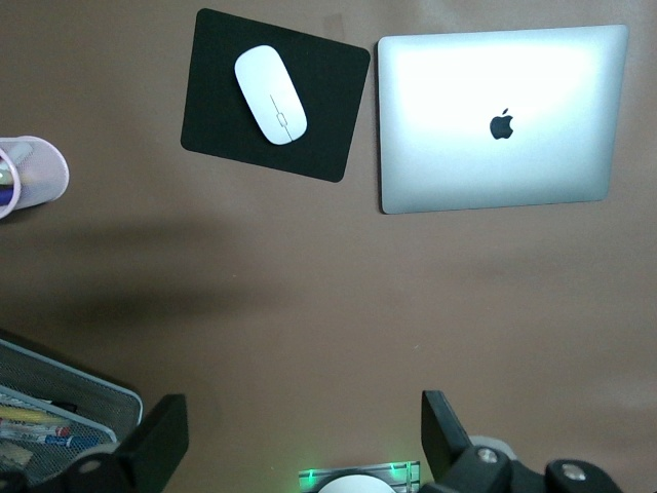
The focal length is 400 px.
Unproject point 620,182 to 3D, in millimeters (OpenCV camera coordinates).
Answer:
(385, -91, 526)

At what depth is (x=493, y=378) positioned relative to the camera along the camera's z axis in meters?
0.600

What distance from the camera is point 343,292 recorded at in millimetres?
552

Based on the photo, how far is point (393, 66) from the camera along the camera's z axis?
0.468m

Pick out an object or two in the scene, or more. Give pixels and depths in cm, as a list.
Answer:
- table (303, 426): 60.9 cm

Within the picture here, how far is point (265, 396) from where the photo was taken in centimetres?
59.2

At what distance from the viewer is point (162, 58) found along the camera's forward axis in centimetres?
46.3

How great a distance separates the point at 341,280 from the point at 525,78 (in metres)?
0.341

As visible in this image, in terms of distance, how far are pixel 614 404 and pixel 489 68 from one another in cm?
54.9

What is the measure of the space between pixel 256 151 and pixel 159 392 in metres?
0.380

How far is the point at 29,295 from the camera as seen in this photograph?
21.06 inches

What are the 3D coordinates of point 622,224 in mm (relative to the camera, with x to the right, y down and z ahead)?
(400, -36, 542)

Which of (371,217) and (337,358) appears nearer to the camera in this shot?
(371,217)

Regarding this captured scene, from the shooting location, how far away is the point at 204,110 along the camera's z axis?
1.572 ft

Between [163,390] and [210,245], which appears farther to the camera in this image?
[163,390]

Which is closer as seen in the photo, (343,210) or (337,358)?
(343,210)

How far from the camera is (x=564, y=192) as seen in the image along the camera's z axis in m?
0.520

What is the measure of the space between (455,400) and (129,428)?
1.552 feet
